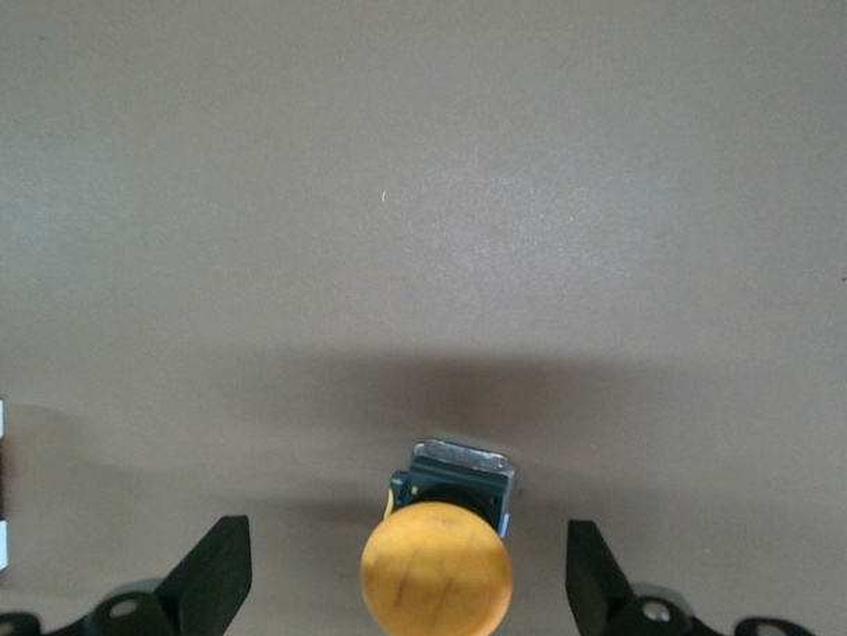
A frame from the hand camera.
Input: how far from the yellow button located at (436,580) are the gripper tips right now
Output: 0.029 meters
